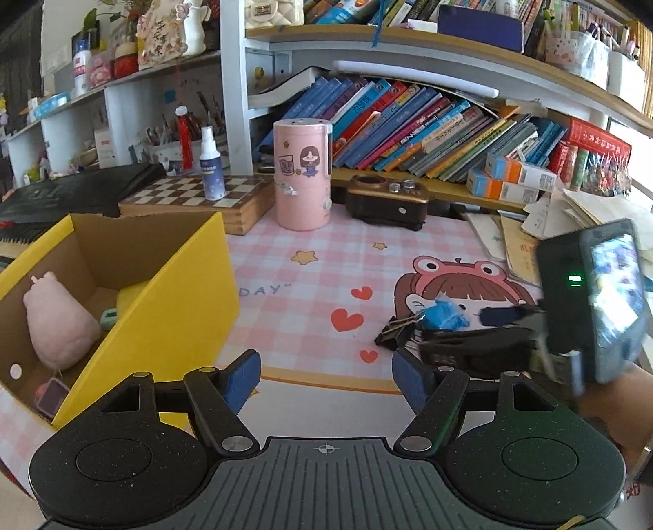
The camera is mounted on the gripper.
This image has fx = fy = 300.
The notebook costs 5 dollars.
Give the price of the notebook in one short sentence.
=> The notebook costs 5 dollars.
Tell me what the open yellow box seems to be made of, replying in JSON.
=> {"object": "open yellow box", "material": "cardboard"}
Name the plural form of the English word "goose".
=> Geese
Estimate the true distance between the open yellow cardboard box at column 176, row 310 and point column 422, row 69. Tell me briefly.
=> Looks like 24.4in.
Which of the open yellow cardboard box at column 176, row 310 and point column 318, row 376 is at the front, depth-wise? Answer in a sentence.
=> The open yellow cardboard box at column 176, row 310 is in front.
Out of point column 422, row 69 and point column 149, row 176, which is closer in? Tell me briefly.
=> Closer: point column 422, row 69
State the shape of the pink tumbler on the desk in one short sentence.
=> The pink tumbler is cylindrical.
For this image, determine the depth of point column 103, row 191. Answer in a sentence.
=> It's roughly 20.6in from the lens.
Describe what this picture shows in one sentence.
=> A cluttered desk with a pink gingham mat holds an open yellow box, a pink tumbler and a checkered board, with a shelf of books behind and black gripper jaws in the foreground.
